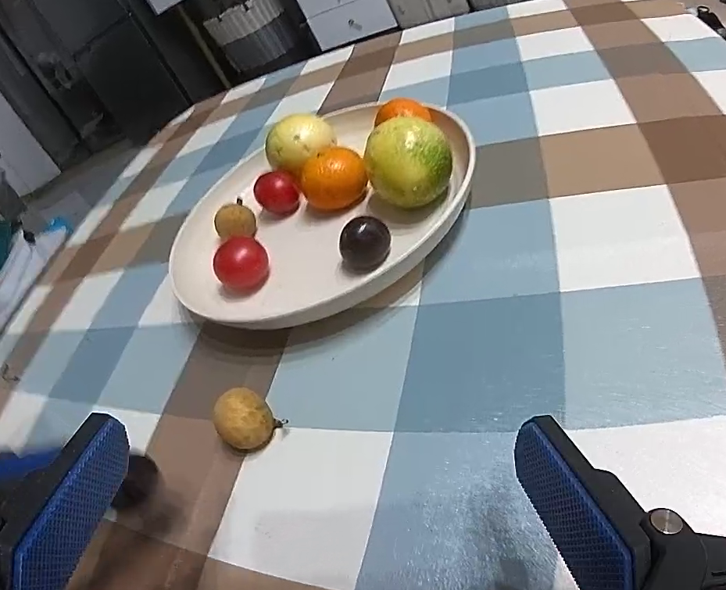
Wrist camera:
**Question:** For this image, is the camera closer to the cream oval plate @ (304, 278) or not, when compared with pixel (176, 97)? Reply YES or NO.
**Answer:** YES

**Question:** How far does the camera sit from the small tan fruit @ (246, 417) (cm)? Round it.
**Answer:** 21 cm

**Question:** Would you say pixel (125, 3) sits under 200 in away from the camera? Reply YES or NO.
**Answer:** YES

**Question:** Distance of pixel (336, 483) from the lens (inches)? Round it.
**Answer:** 8 in

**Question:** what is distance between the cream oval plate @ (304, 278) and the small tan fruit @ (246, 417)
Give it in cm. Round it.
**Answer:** 11 cm

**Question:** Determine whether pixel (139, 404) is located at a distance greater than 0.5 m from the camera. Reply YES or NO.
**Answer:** NO

